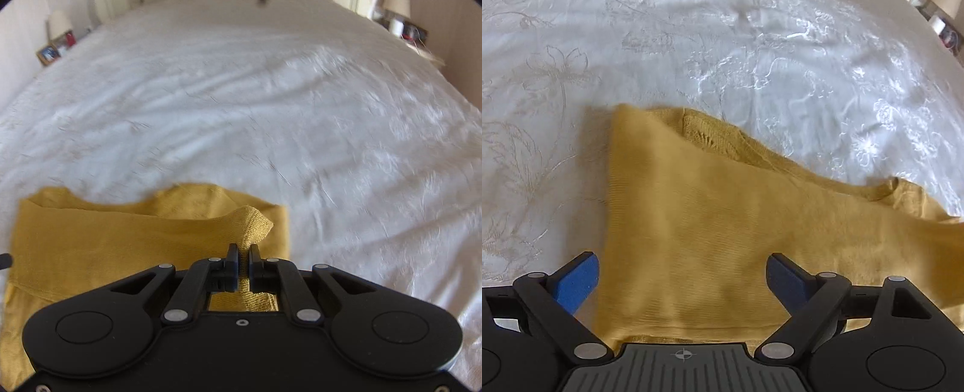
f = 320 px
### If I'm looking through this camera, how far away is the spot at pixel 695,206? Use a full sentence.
Relative to the camera, the spot at pixel 695,206 sits at a depth of 21 centimetres.

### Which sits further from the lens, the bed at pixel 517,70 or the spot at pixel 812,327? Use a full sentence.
Seen from the camera, of the spot at pixel 812,327 and the bed at pixel 517,70 the further one is the bed at pixel 517,70.

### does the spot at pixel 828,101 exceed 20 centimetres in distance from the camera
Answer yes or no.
Yes

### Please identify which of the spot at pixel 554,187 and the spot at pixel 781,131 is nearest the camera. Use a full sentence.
Between the spot at pixel 554,187 and the spot at pixel 781,131, the one closer to the camera is the spot at pixel 554,187.

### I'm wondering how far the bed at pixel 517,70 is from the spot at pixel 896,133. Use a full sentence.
The estimated distance from the bed at pixel 517,70 to the spot at pixel 896,133 is 43 centimetres.

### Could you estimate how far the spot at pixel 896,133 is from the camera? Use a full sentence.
From the viewpoint of this photo, the spot at pixel 896,133 is 37 centimetres away.

